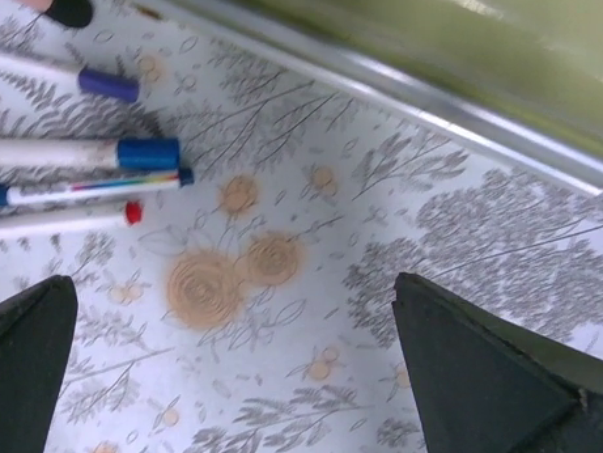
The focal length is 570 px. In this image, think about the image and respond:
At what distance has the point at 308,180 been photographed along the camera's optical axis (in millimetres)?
302

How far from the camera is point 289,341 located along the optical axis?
1.032ft

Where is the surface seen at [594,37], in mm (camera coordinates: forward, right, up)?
(121, 59, 38)

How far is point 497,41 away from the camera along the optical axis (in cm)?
12.4

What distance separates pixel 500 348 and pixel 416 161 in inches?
8.46

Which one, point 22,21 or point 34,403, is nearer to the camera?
point 34,403

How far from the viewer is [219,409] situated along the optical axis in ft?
1.045

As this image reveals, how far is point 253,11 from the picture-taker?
0.502ft

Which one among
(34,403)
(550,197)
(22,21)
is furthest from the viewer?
(550,197)

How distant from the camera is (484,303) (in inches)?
12.48

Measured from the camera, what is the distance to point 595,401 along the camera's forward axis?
7.4 centimetres

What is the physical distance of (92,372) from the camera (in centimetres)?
31.1

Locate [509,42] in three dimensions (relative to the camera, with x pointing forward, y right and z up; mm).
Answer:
(124, 43, 39)

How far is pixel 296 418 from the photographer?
0.321 m

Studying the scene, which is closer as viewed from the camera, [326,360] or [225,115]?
[225,115]

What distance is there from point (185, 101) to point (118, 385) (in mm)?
163

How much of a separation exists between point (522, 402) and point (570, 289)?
0.255 meters

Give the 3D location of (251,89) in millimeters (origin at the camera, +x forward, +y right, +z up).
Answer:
(293, -27, 71)

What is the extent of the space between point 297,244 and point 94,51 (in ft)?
0.486

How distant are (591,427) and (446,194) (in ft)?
0.794

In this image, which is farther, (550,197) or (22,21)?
(550,197)

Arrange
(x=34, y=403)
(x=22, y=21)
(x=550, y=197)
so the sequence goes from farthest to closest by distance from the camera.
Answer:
(x=550, y=197) → (x=22, y=21) → (x=34, y=403)

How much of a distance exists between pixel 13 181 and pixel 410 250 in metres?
0.219
